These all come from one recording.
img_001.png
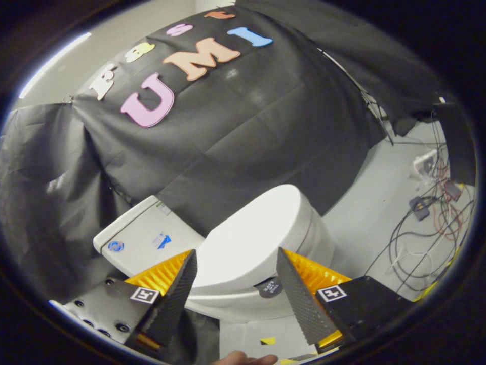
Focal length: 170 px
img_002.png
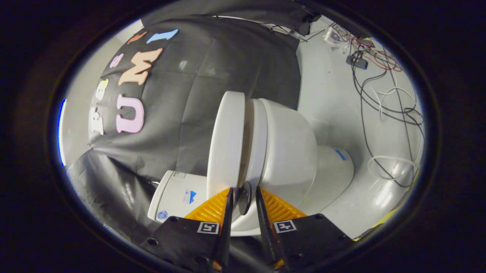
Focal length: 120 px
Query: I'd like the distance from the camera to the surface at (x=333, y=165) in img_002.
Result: 27.7cm.
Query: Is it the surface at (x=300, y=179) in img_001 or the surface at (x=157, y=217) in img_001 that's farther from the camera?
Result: The surface at (x=300, y=179) in img_001.
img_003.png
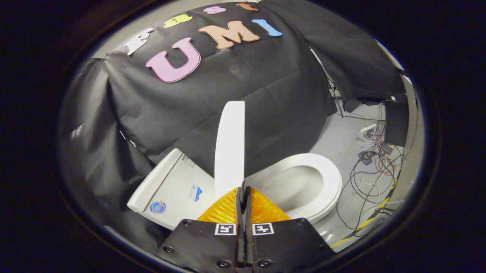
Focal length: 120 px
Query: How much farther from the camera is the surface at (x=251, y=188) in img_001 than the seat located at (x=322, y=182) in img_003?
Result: 47.2cm.
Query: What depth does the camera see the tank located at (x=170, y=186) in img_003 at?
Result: 29.3cm.
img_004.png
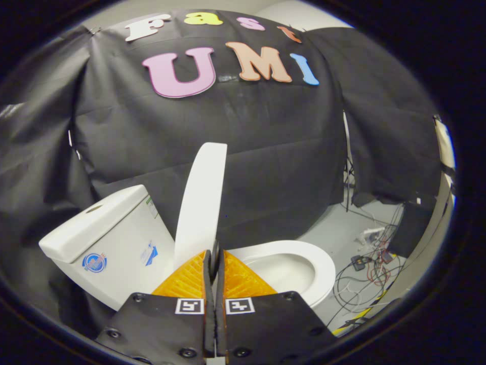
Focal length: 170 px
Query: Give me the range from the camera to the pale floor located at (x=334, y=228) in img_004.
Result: 95.6cm.
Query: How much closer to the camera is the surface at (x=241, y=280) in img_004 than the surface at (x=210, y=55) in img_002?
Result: 45.2cm.
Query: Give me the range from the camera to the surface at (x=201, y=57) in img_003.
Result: 51.9cm.
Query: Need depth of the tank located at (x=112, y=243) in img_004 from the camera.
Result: 20.4cm.
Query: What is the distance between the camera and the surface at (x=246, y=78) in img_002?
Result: 61.0cm.
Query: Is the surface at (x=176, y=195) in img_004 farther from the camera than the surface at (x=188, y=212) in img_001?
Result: No.
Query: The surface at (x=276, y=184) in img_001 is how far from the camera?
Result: 75.2cm.
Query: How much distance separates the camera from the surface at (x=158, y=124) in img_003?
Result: 56.1cm.
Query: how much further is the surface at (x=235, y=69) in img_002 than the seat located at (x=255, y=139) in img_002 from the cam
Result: 44.1cm.
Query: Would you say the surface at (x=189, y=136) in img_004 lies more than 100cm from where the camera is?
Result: No.
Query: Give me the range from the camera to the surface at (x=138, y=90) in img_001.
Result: 66.5cm.
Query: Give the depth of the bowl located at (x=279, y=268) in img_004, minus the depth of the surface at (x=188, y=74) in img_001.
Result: -21.0cm.
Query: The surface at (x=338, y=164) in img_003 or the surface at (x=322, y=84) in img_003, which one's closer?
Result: The surface at (x=338, y=164) in img_003.
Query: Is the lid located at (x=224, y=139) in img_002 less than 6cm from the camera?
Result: No.
